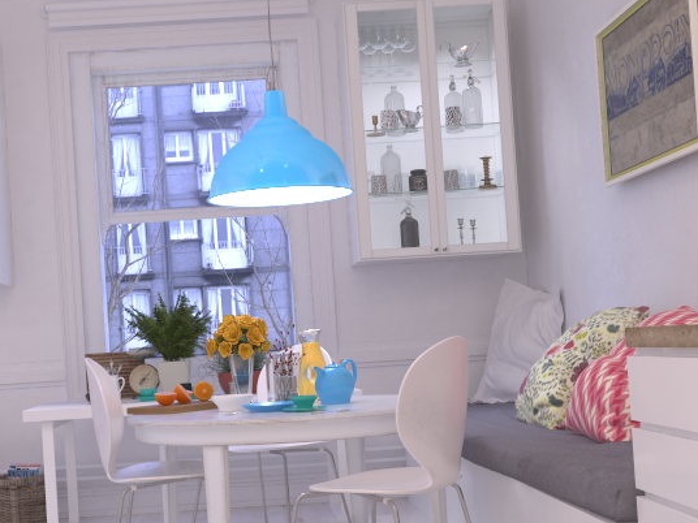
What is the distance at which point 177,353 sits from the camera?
5515 mm

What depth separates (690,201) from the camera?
13.4ft

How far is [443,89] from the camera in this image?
5.91 m

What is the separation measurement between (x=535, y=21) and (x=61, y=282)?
2771 millimetres

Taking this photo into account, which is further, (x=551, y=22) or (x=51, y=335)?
(x=51, y=335)

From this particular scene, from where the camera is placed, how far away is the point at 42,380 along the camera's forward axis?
5976 millimetres

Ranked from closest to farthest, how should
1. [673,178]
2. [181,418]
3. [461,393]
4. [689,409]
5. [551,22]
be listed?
[689,409]
[461,393]
[181,418]
[673,178]
[551,22]

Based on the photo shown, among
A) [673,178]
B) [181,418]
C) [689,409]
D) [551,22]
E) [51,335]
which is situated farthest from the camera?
[51,335]

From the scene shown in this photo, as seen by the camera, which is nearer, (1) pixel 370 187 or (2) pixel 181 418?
(2) pixel 181 418

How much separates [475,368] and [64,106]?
261 cm

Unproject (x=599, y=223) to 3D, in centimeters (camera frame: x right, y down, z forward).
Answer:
(107, -16, 506)

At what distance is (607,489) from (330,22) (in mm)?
4039

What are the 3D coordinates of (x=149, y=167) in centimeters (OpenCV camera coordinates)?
(-109, -52, 628)

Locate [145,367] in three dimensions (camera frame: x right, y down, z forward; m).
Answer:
(-1.00, 0.52, 5.62)

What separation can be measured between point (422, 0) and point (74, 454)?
2879 millimetres

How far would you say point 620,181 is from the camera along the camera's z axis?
4.59 meters

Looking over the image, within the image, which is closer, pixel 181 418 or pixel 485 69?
pixel 181 418

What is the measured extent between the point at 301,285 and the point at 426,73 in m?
1.28

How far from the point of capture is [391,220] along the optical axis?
584 cm

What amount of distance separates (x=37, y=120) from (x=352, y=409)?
3.19 meters

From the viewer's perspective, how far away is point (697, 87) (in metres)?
3.83

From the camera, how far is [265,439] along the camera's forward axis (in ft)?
11.3

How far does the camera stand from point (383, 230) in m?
5.84
